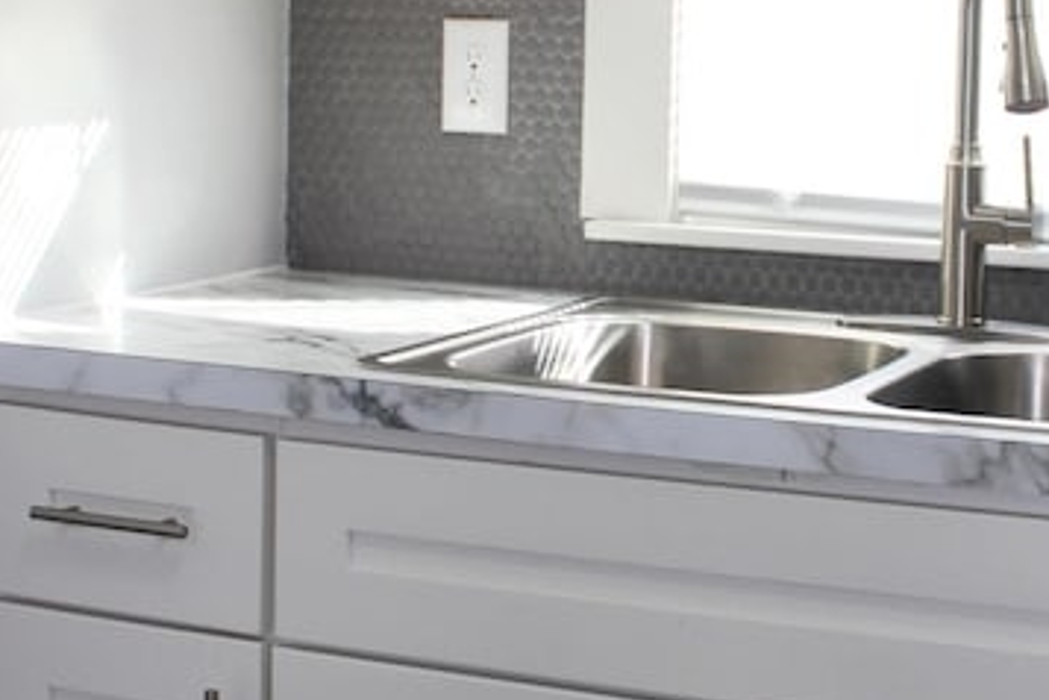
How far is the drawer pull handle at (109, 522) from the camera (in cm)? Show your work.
Opposite edges: (28, 513), (190, 530)
True size ≈ 14.8 cm
Size in pixels = √((190 − 28)² + (530 − 513)²) = 163 px
Focal length ≈ 2410 px
Depth = focal length × true size ÷ size in pixels = 2410 × 14.8 ÷ 163 = 218.8 cm
